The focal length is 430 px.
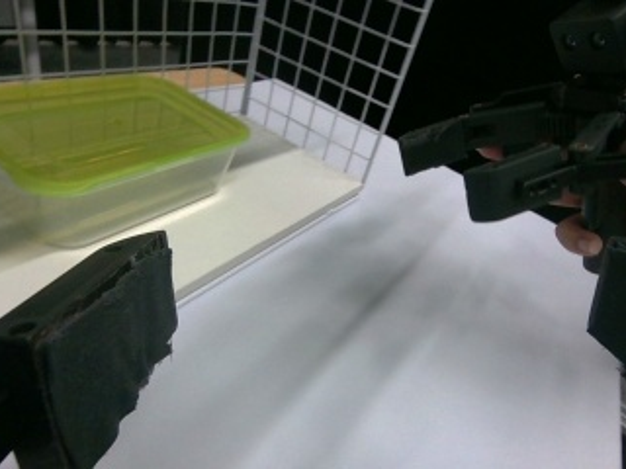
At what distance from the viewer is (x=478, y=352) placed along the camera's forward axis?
0.278 m

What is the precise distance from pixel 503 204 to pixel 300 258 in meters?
0.169

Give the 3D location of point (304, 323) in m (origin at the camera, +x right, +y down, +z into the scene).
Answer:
(-0.005, 0.055, 0.262)

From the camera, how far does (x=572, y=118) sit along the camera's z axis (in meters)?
0.213

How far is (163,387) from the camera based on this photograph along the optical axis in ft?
0.677

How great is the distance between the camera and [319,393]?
224mm

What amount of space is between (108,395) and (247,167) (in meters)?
0.309

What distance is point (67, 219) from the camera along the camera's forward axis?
0.740 ft

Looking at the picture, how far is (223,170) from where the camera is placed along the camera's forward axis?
0.309 m

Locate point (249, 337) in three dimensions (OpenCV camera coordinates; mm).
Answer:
(-35, 58, 243)

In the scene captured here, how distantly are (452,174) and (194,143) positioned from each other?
346mm

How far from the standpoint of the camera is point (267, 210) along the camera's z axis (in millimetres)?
322

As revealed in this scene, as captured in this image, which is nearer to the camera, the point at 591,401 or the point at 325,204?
the point at 591,401

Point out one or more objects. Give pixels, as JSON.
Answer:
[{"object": "green lid", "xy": [83, 147]}, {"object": "white wire rack", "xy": [319, 79]}]

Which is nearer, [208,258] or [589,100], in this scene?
[589,100]

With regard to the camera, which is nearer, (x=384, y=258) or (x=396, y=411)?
(x=396, y=411)

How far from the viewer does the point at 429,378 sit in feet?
0.823

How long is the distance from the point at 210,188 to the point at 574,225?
9.39 inches
